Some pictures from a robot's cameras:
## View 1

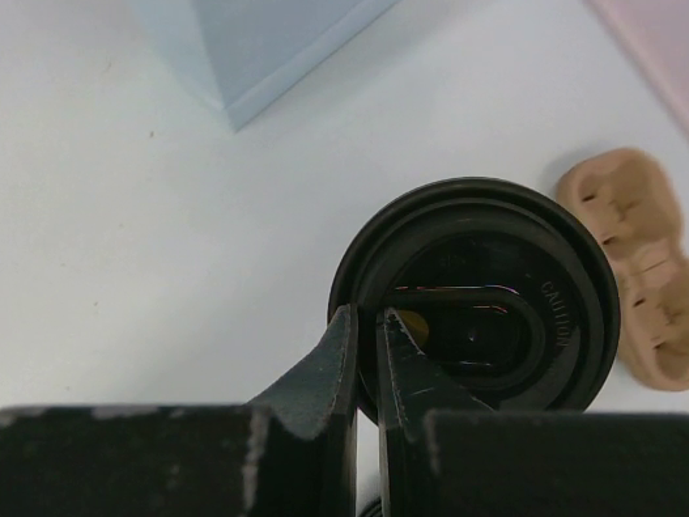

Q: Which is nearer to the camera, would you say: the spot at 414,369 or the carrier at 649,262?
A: the spot at 414,369
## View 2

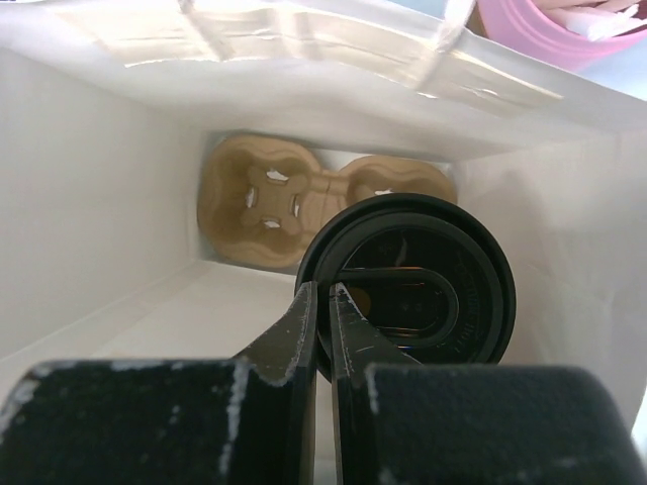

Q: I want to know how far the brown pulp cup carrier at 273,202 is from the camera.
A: 0.377 m
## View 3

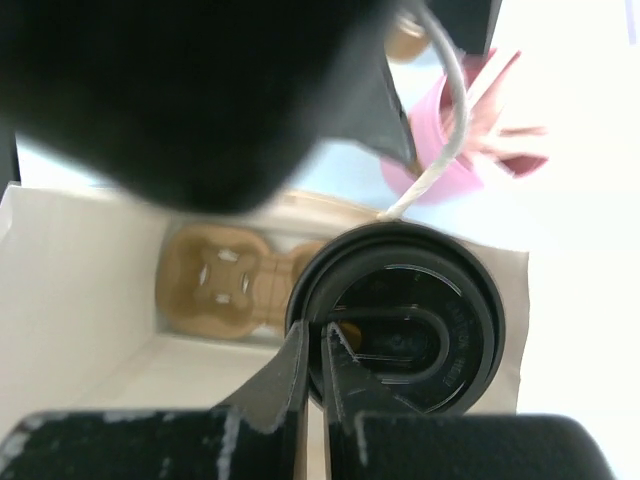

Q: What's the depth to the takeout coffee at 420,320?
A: 0.155 m
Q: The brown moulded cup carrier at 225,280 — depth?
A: 0.362 m
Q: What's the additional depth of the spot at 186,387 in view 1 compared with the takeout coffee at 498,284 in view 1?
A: 0.258 m
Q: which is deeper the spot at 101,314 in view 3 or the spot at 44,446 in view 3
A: the spot at 101,314 in view 3
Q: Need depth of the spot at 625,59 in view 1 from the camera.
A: 0.535 m
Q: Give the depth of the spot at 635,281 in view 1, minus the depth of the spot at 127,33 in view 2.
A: 0.277 m
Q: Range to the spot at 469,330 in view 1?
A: 0.148 m
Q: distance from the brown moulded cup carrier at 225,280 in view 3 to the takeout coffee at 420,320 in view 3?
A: 0.244 m
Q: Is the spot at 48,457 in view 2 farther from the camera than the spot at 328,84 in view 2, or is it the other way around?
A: the spot at 328,84 in view 2
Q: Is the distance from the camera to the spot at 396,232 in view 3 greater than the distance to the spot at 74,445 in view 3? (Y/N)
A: Y
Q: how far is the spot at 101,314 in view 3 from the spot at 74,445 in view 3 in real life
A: 0.263 m
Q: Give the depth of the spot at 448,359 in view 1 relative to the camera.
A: 0.150 m
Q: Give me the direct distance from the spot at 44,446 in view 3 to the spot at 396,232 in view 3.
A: 0.136 m
